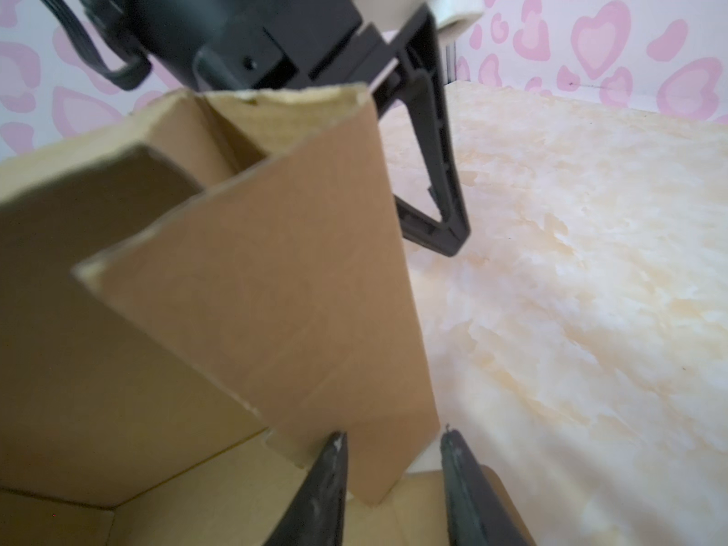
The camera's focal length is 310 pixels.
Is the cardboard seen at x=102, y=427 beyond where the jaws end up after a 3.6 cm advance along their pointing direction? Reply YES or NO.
NO.
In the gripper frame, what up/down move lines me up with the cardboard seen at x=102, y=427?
Down: 2.1 cm.
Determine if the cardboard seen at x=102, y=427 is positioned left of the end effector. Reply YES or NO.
YES.
